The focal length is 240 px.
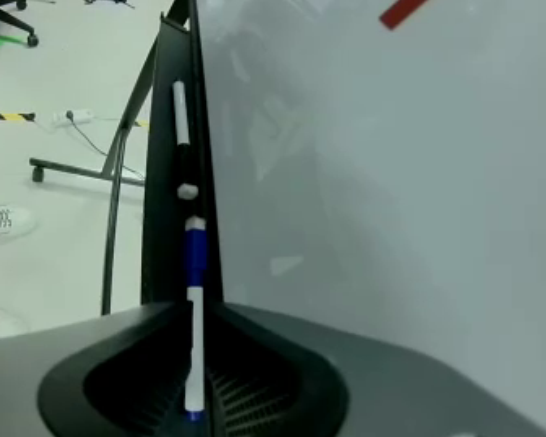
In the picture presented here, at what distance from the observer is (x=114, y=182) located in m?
0.551

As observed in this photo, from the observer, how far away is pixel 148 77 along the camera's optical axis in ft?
1.351

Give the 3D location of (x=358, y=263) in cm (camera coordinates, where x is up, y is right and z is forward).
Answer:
(-1.6, 3.0, 9.0)

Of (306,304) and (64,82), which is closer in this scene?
(306,304)

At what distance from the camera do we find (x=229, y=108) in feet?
0.515

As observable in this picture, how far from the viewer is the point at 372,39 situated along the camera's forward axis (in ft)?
0.286

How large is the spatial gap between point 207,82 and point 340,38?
13.3 cm

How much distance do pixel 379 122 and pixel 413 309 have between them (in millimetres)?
63

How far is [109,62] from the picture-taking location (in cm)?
94.0

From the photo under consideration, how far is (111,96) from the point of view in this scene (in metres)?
0.910

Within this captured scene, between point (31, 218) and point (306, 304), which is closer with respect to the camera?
point (306, 304)

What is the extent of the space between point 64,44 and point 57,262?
3.795ft

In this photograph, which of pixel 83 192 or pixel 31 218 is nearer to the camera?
pixel 31 218

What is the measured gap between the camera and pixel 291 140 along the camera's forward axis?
0.117 metres

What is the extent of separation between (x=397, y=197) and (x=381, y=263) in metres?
0.022

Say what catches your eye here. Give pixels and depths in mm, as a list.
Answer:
- whiteboard marker (192, 249): 145 mm

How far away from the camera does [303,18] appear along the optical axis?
11.4cm

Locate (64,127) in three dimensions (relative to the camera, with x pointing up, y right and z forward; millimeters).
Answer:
(363, -852, 724)
